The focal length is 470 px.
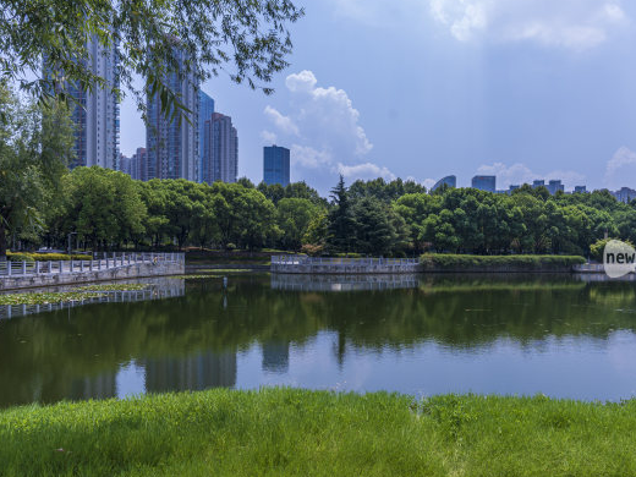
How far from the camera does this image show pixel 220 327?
15.9 m

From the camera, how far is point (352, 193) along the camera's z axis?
4990 centimetres

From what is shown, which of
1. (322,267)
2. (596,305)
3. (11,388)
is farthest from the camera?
(322,267)

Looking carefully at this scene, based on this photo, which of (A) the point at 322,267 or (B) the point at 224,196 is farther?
(B) the point at 224,196

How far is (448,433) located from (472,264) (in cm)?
4522

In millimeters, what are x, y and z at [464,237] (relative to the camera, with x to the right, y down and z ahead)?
(17347, -37, 53655)

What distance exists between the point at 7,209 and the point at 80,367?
23987 millimetres

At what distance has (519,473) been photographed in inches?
147

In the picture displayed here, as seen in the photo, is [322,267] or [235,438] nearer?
[235,438]

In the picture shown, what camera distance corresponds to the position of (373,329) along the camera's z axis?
49.7 ft

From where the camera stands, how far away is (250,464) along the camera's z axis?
4.10 meters

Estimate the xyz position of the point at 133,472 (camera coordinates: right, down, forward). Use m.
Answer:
(-1.48, 1.93, 4.04)

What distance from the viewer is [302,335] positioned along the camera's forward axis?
1438cm

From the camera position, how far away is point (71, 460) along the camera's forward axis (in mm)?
4280

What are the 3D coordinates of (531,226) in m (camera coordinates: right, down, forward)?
(27.10, -1.46, 56.51)

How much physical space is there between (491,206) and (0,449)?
5582 centimetres

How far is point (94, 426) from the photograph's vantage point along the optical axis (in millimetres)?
5260

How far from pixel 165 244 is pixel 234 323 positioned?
4896 centimetres

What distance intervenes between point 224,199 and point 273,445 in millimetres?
54217

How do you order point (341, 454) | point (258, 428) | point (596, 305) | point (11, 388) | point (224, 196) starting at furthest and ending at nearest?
1. point (224, 196)
2. point (596, 305)
3. point (11, 388)
4. point (258, 428)
5. point (341, 454)

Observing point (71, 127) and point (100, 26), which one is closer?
point (100, 26)

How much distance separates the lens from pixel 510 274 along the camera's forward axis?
47.1 meters

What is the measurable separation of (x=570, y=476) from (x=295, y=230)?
199 feet
